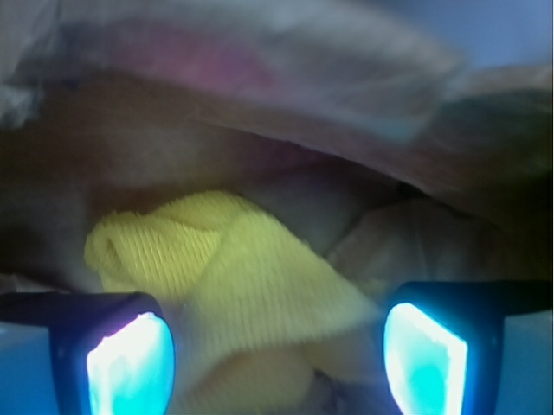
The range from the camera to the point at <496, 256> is 10.0 cm.
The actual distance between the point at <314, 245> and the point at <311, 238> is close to 0.4 cm.
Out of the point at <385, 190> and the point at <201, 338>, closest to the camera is the point at <201, 338>.
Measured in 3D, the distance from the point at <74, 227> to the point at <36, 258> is 2.2 cm.
